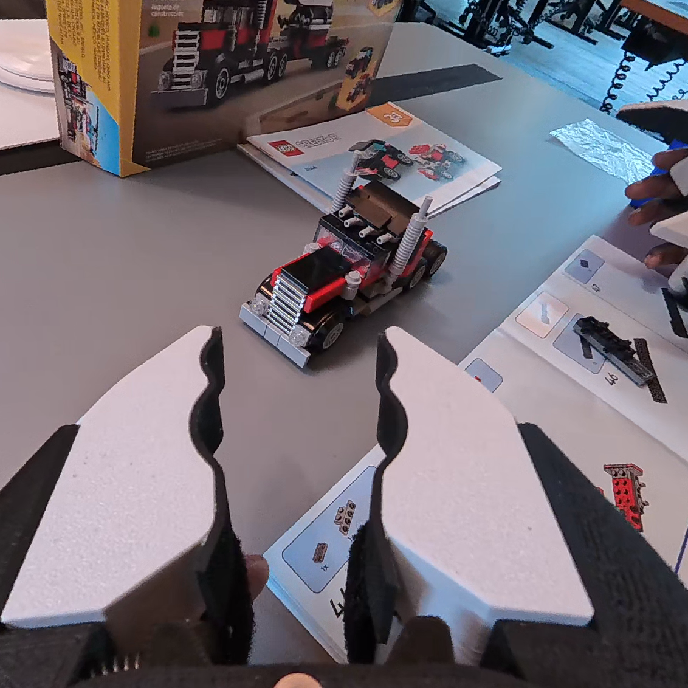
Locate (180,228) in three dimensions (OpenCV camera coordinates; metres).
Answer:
(-0.091, -0.063, 0.264)

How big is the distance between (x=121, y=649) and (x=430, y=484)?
5.0 centimetres

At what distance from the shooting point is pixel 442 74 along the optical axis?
2.072 ft

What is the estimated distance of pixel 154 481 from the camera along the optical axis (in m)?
0.076

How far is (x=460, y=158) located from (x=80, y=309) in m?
0.354

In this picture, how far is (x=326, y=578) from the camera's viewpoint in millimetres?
159

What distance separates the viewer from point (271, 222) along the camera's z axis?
295mm

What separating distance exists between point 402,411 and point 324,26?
0.336 metres

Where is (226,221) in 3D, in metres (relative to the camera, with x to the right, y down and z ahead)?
(-0.070, -0.070, 0.281)

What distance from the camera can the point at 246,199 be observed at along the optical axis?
0.305 meters

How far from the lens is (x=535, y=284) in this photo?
0.340 meters

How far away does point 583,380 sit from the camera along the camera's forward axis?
279 millimetres

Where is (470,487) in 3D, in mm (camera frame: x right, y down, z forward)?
(20, 23, 79)

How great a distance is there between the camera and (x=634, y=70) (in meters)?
3.803

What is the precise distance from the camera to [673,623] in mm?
62
